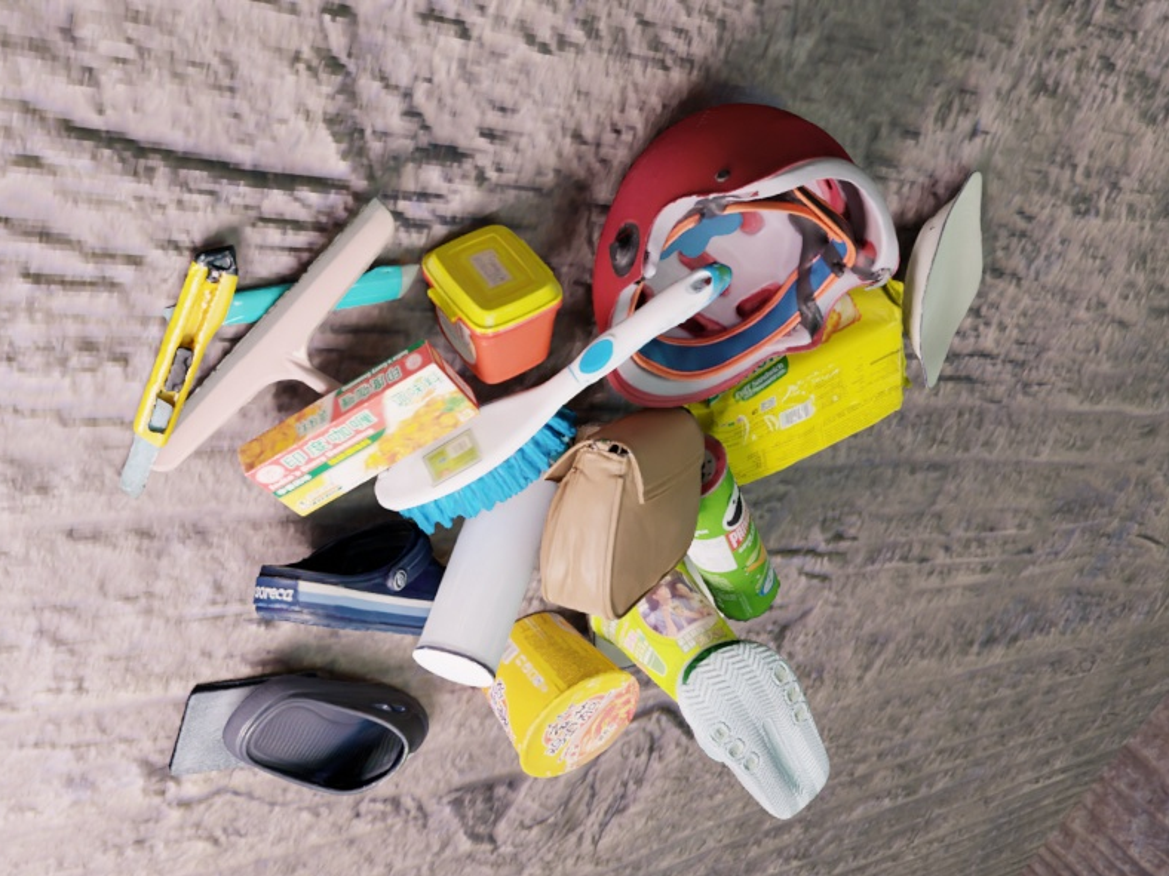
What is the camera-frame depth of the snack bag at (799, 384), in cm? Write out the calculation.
Edge pixels: (697, 420), (903, 285)
Real size parallel to the image plane ≈ 22.4 cm
Apparent size = √((903 - 697)² + (420 - 285)²) = 246 px
Focal length ≈ 1360 px
Depth = focal length · real size / apparent size = 1360 · 22.4 / 246 = 123.8 cm
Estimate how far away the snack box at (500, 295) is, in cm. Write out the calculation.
Edge pixels: (464, 234), (530, 369)
Real size parallel to the image plane ≈ 10.7 cm
Apparent size = √((530 - 464)² + (369 - 234)²) = 150 px
Depth = focal length · real size / apparent size = 1360 · 10.7 / 150 = 97.0 cm
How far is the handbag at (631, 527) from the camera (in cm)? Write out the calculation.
Edge pixels: (620, 417), (620, 617)
Real size parallel to the image plane ≈ 15.7 cm
Apparent size = 617 - 417 = 200 px
Depth = focal length · real size / apparent size = 1360 · 15.7 / 200 = 106.8 cm
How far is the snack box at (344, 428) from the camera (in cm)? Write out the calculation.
Edge pixels: (263, 489), (458, 374)
Real size parallel to the image plane ≈ 16.0 cm
Apparent size = √((458 - 263)² + (489 - 374)²) = 226 px
Depth = focal length · real size / apparent size = 1360 · 16.0 / 226 = 96.3 cm
